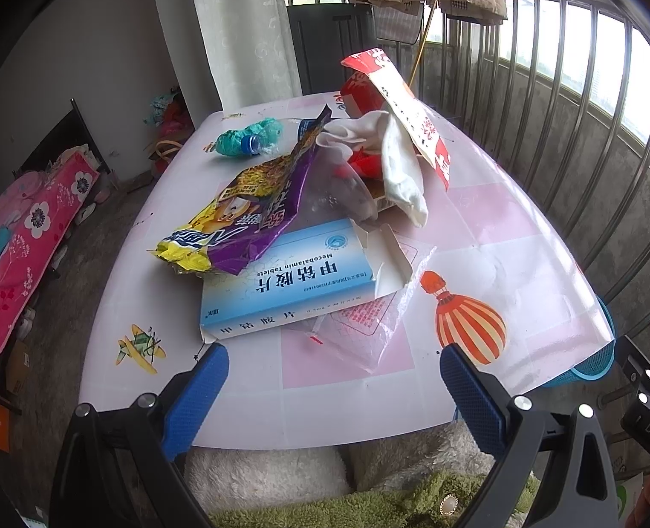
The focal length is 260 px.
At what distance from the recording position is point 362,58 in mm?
190

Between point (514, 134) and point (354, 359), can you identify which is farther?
point (514, 134)

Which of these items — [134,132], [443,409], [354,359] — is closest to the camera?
[443,409]

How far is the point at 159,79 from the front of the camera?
44.93 inches

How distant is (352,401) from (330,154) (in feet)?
0.59

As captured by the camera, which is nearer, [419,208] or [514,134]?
[419,208]

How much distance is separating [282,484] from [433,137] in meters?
0.35

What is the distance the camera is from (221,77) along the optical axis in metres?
0.67

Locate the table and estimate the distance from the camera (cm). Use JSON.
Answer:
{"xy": [331, 398], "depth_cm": 14.9}

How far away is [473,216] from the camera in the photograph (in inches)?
9.30

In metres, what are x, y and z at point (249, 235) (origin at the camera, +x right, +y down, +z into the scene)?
(-0.055, -0.021, 0.190)

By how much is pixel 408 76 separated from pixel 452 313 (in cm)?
169.8

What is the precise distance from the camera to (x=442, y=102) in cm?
143.0

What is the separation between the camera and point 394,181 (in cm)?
16.6

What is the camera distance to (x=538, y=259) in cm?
19.3

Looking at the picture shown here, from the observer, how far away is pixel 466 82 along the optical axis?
1107mm

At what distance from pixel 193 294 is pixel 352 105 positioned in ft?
0.94

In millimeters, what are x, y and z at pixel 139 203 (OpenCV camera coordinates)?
(-1256, -422, 1437)
